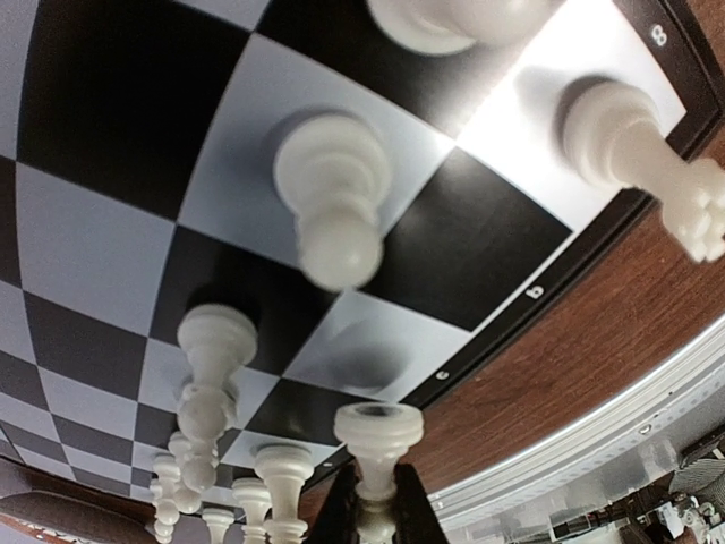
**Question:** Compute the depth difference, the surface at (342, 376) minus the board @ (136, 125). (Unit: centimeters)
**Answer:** around 4.5cm

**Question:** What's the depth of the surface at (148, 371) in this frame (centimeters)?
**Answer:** around 7.9cm

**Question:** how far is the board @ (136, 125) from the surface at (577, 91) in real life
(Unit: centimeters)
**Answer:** around 6.4cm

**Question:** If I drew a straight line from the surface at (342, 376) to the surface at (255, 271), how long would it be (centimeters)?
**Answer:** around 3.6cm

